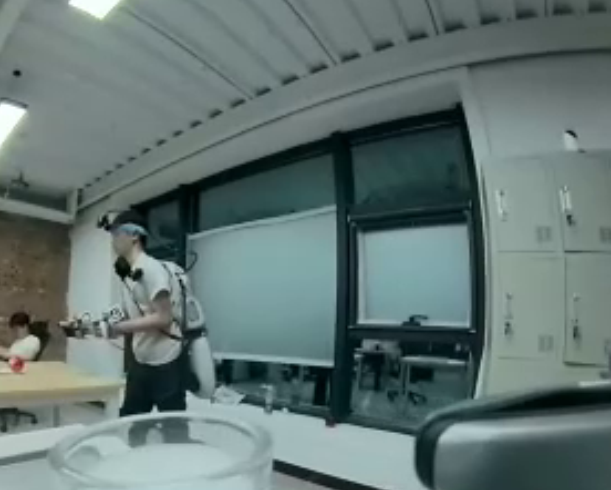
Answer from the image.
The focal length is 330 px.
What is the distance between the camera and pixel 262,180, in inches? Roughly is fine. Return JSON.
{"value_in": 109}

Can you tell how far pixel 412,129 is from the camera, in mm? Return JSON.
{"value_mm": 2343}

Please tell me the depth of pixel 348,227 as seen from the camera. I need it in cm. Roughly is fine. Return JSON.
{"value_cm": 228}

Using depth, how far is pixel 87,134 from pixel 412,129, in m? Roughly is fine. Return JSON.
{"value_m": 2.40}

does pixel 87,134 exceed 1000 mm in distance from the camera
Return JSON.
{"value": true}

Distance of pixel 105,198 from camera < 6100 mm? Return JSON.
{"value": true}

